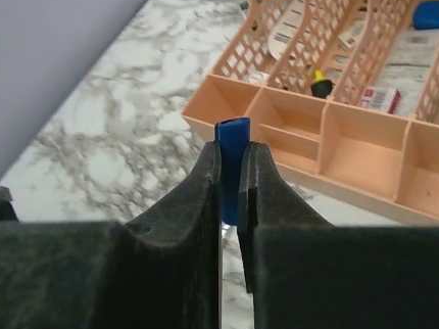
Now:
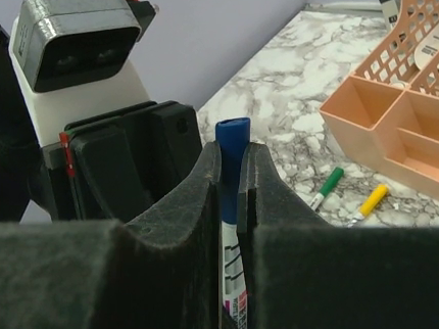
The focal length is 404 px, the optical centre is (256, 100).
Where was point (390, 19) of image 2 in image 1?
[242, 6]
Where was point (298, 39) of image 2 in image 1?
[152, 28]
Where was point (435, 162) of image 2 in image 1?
[297, 151]
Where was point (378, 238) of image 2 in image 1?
on the gripper
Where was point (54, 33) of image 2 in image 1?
out of view
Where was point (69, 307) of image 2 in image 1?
on the gripper
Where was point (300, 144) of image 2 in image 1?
[168, 145]
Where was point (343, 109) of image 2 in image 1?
[204, 111]
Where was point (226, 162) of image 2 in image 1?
on the gripper
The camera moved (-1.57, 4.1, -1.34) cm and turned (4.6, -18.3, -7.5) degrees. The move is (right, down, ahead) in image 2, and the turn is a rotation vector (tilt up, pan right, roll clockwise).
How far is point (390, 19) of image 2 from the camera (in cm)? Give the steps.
Match in image 1: (242, 6)
Lens distortion: small
Without the rotation = (242, 6) rotated by (-4.6, 18.3, 7.5) degrees = (384, 44)
Shift in y = 44 - 19 = 25 px
Pixels from centre = 44 - 100 = -56 px
Depth = (focal length * move down - pixels from centre * move ahead) / shift = (404 * 4.1 - (-56) * (-1.34)) / 25 = (1656.4 - 75.04) / 25 = 1581.36 / 25 = 63.3 cm
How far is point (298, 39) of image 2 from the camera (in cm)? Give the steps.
Match in image 1: (152, 28)
Lens distortion: small
Without the rotation = (152, 28) rotated by (-4.6, 18.3, 7.5) degrees = (291, 59)
Shift in y = 59 - 39 = 20 px
Pixels from centre = 59 - 100 = -41 px
Depth = (focal length * move down - pixels from centre * move ahead) / shift = (404 * 4.1 - (-41) * (-1.34)) / 20 = (1656.4 - 54.94) / 20 = 1601.46 / 20 = 80.1 cm
